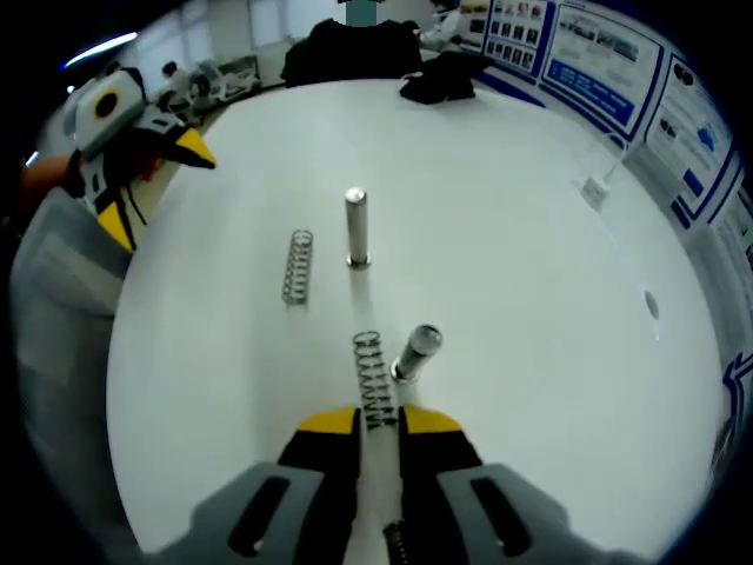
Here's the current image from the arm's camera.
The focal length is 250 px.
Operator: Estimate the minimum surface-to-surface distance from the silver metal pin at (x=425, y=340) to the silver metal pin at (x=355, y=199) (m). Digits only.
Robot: 0.064
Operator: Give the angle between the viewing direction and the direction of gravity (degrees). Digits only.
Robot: 31
